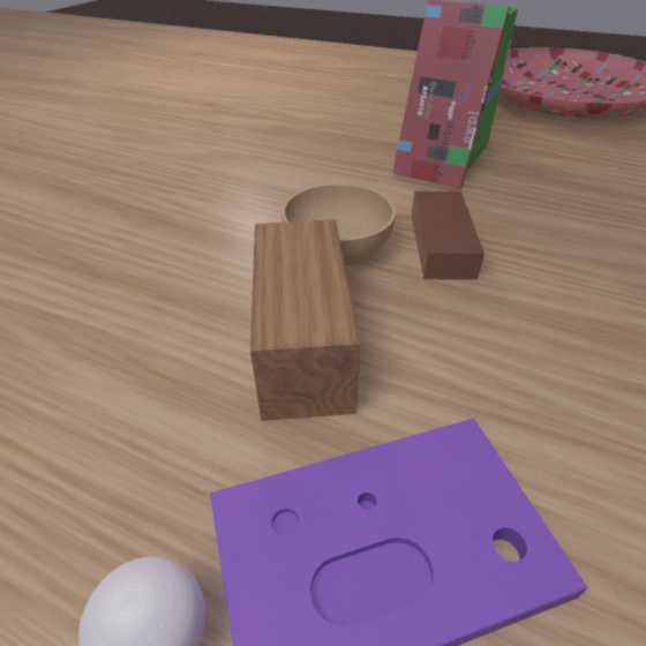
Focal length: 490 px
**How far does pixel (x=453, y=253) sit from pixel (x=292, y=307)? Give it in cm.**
13.9

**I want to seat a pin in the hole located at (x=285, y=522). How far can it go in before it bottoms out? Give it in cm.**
0.3

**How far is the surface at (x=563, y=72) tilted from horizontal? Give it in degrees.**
22

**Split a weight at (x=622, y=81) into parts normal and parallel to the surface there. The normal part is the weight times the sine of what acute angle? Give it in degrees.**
65

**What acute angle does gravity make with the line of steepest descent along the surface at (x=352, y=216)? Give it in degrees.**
37

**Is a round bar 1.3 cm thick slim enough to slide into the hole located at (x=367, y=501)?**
No.

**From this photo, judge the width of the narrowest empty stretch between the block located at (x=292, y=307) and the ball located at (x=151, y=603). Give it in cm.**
8.0

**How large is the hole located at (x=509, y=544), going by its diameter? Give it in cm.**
1.3

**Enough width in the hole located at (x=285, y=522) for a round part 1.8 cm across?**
No.

